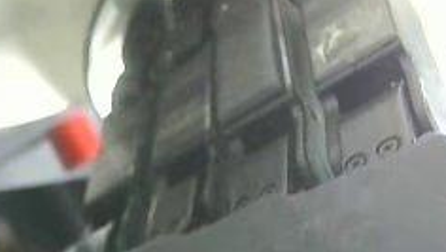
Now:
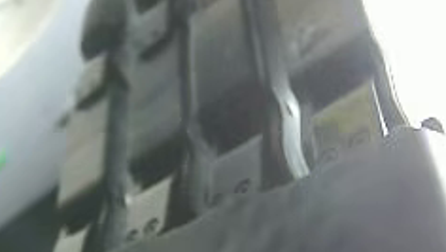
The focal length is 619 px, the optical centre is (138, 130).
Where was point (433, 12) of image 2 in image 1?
out of view
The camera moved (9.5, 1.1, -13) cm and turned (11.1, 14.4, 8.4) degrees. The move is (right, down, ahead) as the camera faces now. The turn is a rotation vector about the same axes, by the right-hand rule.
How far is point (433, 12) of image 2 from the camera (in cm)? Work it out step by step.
Same point in image 1: out of view, so can't triangulate
Estimated depth: about 52.3 cm
